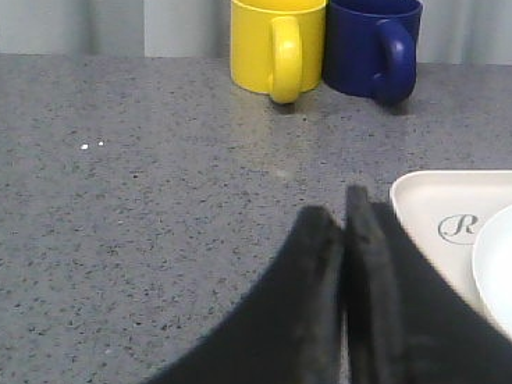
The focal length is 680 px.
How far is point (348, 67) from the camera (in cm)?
62.1
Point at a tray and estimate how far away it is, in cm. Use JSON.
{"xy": [441, 208], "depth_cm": 46.9}
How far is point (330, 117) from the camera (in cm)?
58.9
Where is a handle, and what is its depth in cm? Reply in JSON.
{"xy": [287, 34], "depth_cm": 57.3}
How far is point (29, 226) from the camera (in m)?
0.423
